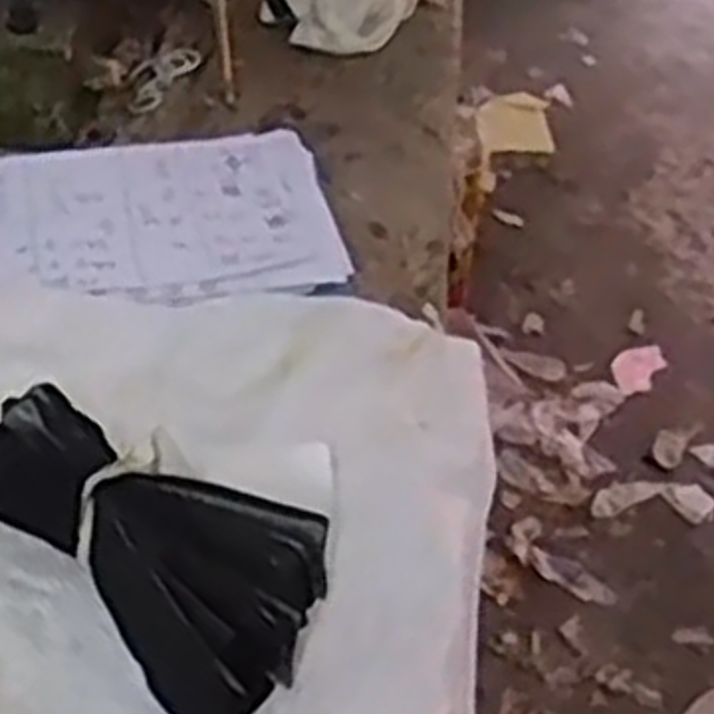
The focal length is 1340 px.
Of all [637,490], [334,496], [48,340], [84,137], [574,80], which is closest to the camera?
[334,496]

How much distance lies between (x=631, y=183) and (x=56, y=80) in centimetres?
140.9

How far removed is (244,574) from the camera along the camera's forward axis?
47.6 cm

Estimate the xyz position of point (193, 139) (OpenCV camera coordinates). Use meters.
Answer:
(-0.094, -0.125, 0.765)

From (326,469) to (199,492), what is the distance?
0.198 ft

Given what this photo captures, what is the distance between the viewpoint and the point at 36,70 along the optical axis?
73.1 centimetres

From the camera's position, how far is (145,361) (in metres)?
0.604

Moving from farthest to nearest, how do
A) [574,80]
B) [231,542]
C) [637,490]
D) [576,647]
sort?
[574,80] > [637,490] > [576,647] > [231,542]

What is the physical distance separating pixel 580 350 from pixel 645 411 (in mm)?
128

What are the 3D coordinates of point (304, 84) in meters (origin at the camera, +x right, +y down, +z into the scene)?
(-0.033, -0.170, 0.831)

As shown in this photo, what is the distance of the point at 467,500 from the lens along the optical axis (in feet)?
1.884

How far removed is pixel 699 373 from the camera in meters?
1.696

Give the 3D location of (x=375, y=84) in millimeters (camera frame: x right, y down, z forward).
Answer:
(12, -169, 826)

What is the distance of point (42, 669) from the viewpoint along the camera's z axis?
0.497 metres

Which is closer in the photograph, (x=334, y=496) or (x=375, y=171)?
(x=334, y=496)

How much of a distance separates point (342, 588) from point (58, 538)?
0.371 feet

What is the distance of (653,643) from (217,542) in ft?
3.215

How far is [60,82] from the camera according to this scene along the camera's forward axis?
73.6 centimetres

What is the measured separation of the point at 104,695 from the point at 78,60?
38.7 centimetres

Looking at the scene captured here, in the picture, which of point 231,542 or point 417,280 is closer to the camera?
point 231,542

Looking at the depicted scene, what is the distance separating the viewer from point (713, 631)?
1.390 meters

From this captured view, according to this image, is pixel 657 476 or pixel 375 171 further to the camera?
pixel 657 476

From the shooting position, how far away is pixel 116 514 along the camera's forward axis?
50.2 centimetres
